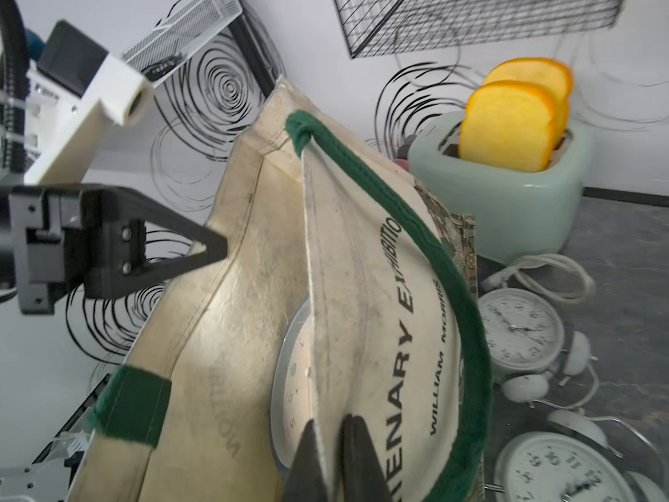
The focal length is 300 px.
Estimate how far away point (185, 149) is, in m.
0.674
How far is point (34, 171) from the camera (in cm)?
16.1
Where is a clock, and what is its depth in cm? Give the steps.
Location: (522, 322)
Edges: (514, 288), (534, 372)
Apparent size = √((534 - 514)² + (372 - 288)²) = 86 px
Real size ≈ 10.3 cm
Distance from the camera = focal length × real size / apparent size = 300 × 10.3 / 86 = 35.9 cm
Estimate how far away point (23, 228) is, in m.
0.149
